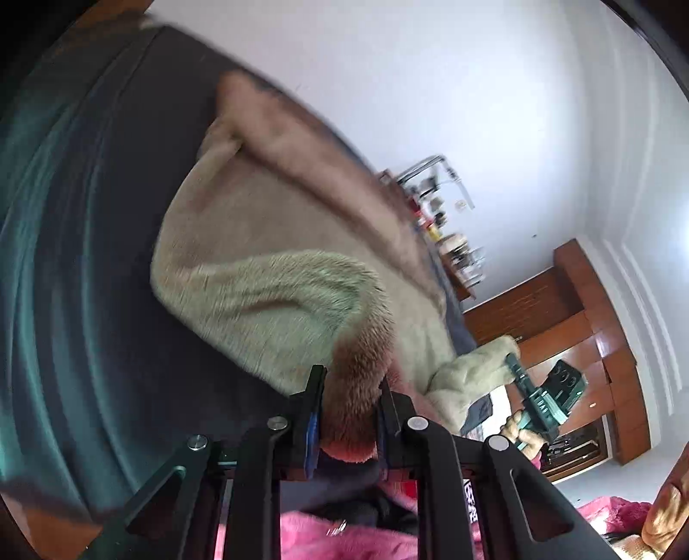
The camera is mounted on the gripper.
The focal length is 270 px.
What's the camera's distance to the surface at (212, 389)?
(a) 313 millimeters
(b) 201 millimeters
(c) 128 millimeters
c
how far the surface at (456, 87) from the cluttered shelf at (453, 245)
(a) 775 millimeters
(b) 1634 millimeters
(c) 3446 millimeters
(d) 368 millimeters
b
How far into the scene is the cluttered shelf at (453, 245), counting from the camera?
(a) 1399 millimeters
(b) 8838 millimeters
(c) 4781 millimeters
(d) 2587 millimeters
d
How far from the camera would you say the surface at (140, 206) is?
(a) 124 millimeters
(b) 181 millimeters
a
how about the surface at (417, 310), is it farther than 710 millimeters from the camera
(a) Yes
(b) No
b
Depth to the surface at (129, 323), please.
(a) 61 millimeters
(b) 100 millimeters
b
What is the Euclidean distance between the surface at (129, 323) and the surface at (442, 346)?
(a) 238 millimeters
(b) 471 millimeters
b
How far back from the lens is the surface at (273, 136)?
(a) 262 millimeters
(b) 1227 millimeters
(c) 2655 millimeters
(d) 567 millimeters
a
